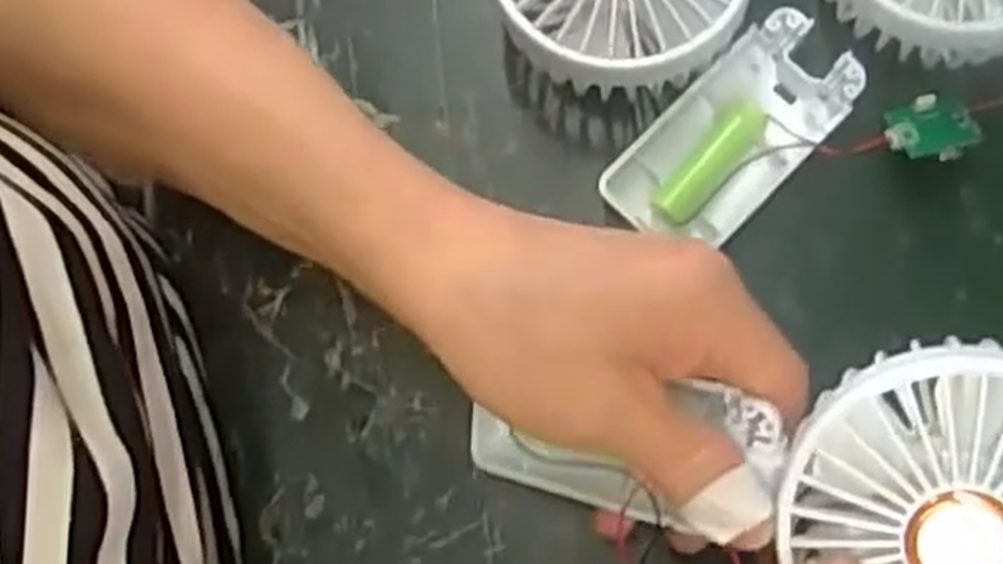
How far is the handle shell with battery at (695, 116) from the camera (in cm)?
37.2
